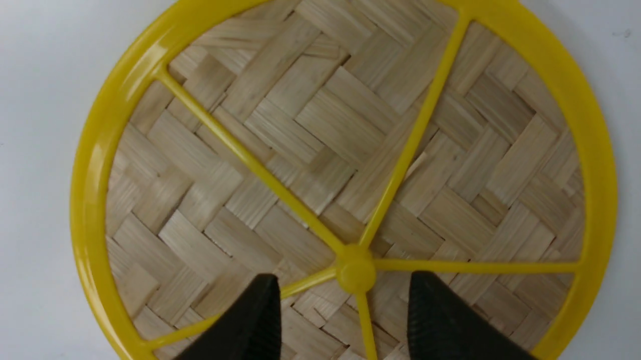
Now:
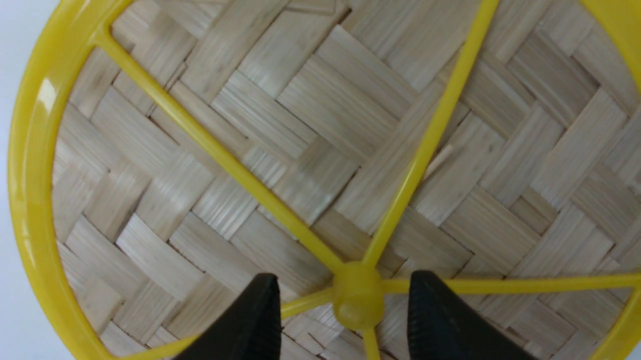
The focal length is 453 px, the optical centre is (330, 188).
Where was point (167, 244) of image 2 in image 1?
[202, 234]
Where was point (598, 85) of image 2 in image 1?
[534, 112]
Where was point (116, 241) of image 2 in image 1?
[158, 233]
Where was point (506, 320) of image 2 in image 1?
[472, 298]
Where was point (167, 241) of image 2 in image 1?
[202, 231]
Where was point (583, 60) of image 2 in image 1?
[520, 93]
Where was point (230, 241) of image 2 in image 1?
[254, 230]
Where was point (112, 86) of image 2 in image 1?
[166, 109]
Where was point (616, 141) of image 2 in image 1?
[549, 154]
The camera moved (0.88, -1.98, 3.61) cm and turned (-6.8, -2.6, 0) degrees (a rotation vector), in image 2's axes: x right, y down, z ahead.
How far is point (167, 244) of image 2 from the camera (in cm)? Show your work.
Match in image 1: (202, 234)
Lens distortion: small
Corrected for the turn = (202, 234) rotated by (6.8, 2.6, 0) degrees = (225, 180)
Shift in y = 180 - 244 = -64 px
Pixels from centre = 180 - 188 = -8 px
Depth = (focal length × move down - pixels from centre × move ahead) / shift = (453 × (-1.98) - (-8) × 3.61) / (-64) = (-896.94 - (-28.88)) / (-64) = -868.06 / (-64) = 13.6 cm
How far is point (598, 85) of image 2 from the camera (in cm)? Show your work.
Match in image 1: (534, 112)
Lens distortion: small
Corrected for the turn = (534, 112) rotated by (6.8, 2.6, 0) degrees = (565, 53)
Shift in x = 565 - 598 = -33 px
Pixels from centre = 565 - 330 = 235 px
Depth = (focal length × move right - pixels from centre × move ahead) / shift = (453 × 0.88 - 235 × 3.61) / (-33) = (398.64 - 848.35) / (-33) = -449.71 / (-33) = 13.6 cm
